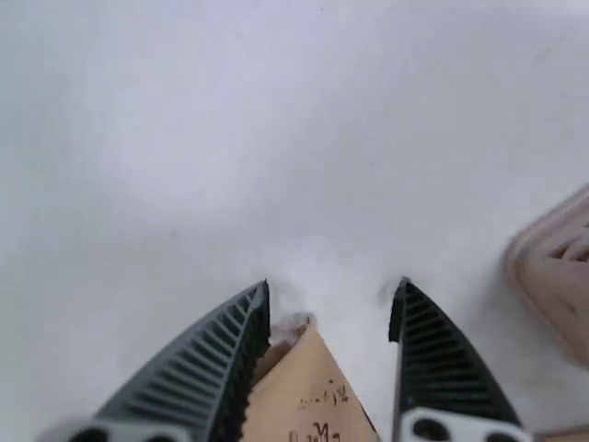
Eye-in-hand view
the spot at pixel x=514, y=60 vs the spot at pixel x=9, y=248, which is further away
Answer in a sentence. Of the spot at pixel x=514, y=60 and the spot at pixel x=9, y=248, the one sitting further away is the spot at pixel x=9, y=248.
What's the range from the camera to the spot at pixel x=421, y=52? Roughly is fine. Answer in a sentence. From where the picture was taken, the spot at pixel x=421, y=52 is about 19 cm away.
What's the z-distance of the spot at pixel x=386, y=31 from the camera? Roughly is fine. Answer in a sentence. Looking through the camera, the spot at pixel x=386, y=31 is about 19 cm away.
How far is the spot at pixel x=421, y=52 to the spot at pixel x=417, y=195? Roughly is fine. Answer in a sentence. The spot at pixel x=421, y=52 and the spot at pixel x=417, y=195 sit about 6 cm from each other.
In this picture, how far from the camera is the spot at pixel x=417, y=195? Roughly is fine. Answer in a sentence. Looking through the camera, the spot at pixel x=417, y=195 is about 19 cm away.
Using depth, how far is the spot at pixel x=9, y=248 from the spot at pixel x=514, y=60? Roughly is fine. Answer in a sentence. The spot at pixel x=514, y=60 lies at a distance from the spot at pixel x=9, y=248 of about 26 cm.
